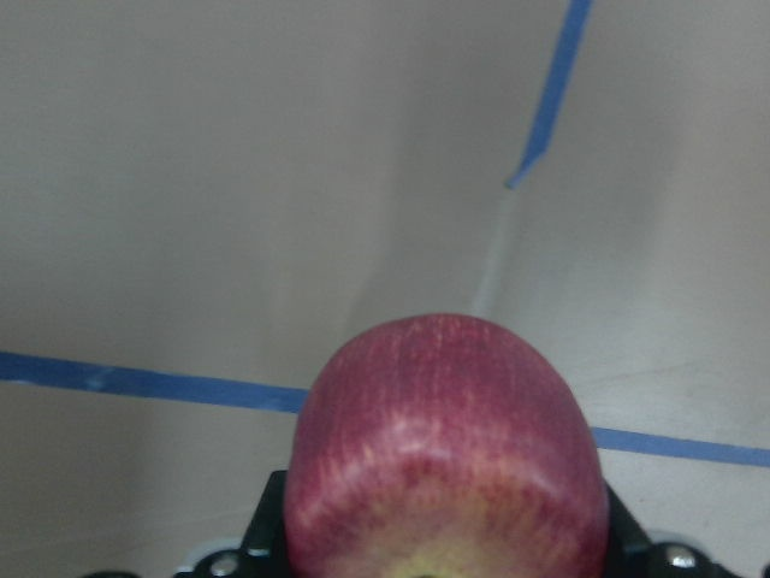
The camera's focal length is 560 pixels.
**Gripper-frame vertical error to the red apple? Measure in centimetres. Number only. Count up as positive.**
2.7

